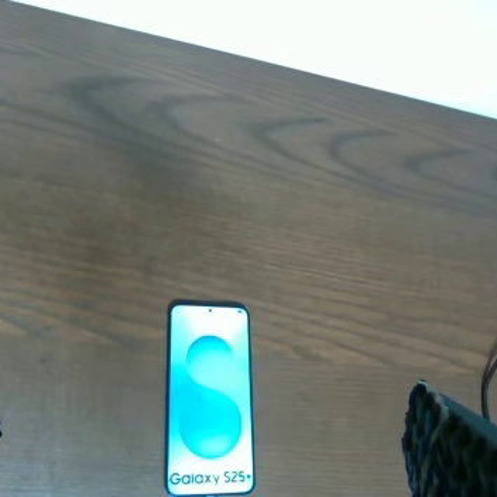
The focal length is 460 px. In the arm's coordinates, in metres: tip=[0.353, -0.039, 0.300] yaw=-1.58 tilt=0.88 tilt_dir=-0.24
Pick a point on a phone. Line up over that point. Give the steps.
Phone: pixel (209, 436)
Spot straight below the gripper: (101, 435)
Offset right in the picture: about 0.089 m
Offset up in the picture: about 0.001 m
Picture right, in the arm's axes = (cos(yaw), sin(yaw)) = (cos(-1.58), sin(-1.58)) = (-0.009, -1.000)
Picture up, in the arm's axes = (-sin(yaw), cos(yaw)) = (1.000, -0.009)
Move = offset right * picture right + offset up * picture up = 0.089 * (-0.009, -1.000) + 0.001 * (1.000, -0.009) = (0.000, -0.089) m
New position = tip + move = (0.353, -0.039) + (0.000, -0.089) = (0.353, -0.128) m
Length of the move = sqrt(0.000^2 + (-0.089)^2) = 0.089 m
Already lined up (within 0.02 m)? 0.089 >= 0.02, so no
